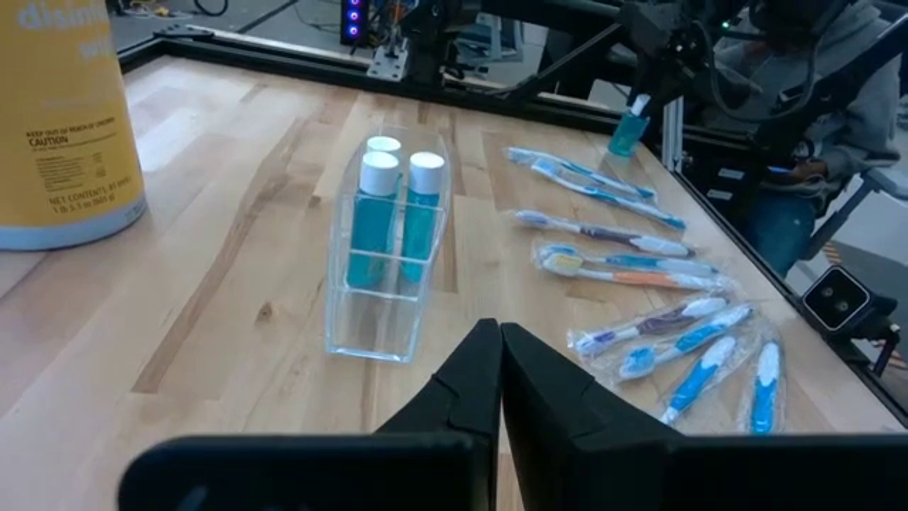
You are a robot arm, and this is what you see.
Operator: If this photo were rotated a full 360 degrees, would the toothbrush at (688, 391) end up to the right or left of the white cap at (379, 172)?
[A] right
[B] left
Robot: A
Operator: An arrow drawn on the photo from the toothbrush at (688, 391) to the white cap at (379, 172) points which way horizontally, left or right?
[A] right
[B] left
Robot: B
